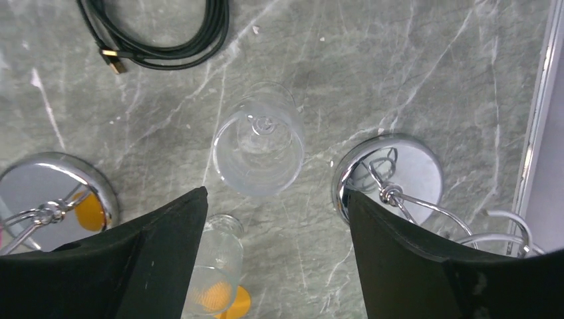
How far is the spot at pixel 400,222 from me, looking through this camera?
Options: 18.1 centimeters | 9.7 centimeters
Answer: 9.7 centimeters
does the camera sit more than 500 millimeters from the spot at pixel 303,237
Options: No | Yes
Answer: No
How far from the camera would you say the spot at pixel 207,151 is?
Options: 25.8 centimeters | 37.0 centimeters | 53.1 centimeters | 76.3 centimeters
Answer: 37.0 centimeters
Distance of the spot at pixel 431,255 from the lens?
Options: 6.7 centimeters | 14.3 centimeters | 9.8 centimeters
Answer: 6.7 centimeters
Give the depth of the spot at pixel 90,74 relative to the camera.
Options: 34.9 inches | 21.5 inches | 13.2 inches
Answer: 13.2 inches
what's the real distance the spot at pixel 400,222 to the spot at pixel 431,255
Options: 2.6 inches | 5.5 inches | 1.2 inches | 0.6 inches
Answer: 1.2 inches
